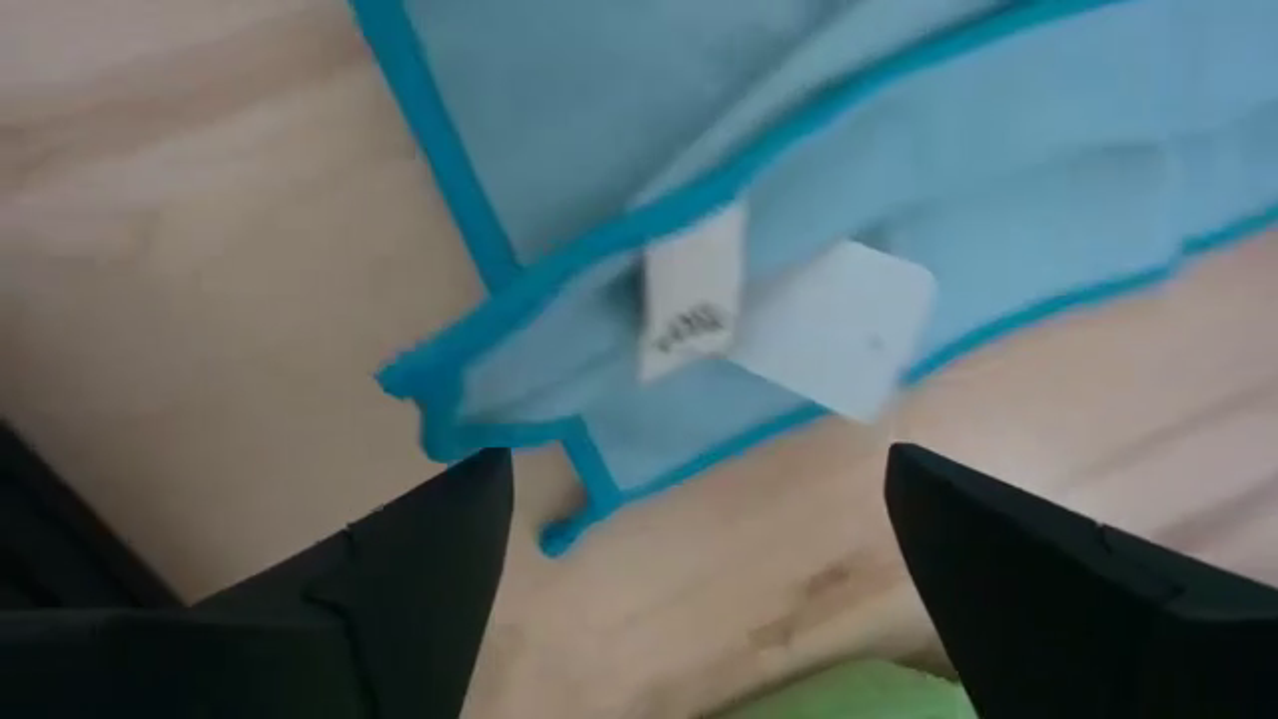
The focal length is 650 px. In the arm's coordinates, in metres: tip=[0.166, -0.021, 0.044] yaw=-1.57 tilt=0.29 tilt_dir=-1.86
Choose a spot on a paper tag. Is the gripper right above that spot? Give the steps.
Paper tag: at (835, 320)
Where the gripper would land: (629, 362)
Gap right in the picture ~ 0.042 m
Gap up in the picture ~ 0.013 m
Picture right, in the arm's axes = (cos(yaw), sin(yaw)) = (cos(-1.57), sin(-1.57)) = (0.001, -1.000)
Picture up, in the arm's axes = (-sin(yaw), cos(yaw)) = (1.000, 0.001)
Move = gap right * picture right + gap up * picture up = 0.042 * (0.001, -1.000) + 0.013 * (1.000, 0.001) = (0.013, -0.042) m
Goal = tip + move = (0.166, -0.021) + (0.013, -0.042) = (0.179, -0.063) m
Distance to move = sqrt(0.013**2 + (-0.042)**2) = 0.044 m
Lined up (within 0.02 m)? 0.044 >= 0.02, so no
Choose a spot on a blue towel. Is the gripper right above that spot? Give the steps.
Blue towel: at (1019, 138)
Where the gripper would land: (629, 362)
Gap right in the picture ~ 0.101 m
Gap up in the picture ~ 0.047 m
Picture right, in the arm's axes = (cos(yaw), sin(yaw)) = (cos(-1.57), sin(-1.57)) = (0.001, -1.000)
Picture up, in the arm's axes = (-sin(yaw), cos(yaw)) = (1.000, 0.001)
Move = gap right * picture right + gap up * picture up = 0.101 * (0.001, -1.000) + 0.047 * (1.000, 0.001) = (0.047, -0.101) m
Goal = tip + move = (0.166, -0.021) + (0.047, -0.101) = (0.213, -0.122) m
Distance to move = sqrt(0.047**2 + (-0.101)**2) = 0.111 m
Lined up (within 0.02 m)? 0.111 >= 0.02, so no
